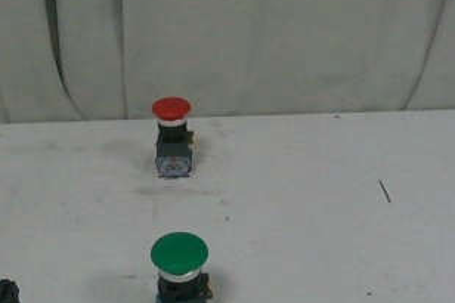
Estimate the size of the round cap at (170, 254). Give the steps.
Real span ≈ 3.7 cm
Edges: (151, 254), (207, 254)
Apparent span = 207 - 151 = 56 px
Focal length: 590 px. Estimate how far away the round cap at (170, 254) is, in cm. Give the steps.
Depth = focal length × real span / apparent span = 590 × 3.7 / 56 = 39.0 cm
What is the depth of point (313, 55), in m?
0.654
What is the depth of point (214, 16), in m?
0.623
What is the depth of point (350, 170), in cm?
60.4
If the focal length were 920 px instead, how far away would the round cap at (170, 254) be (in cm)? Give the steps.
Depth = focal length × real span / apparent span = 920 × 3.7 / 56 = 60.8 cm
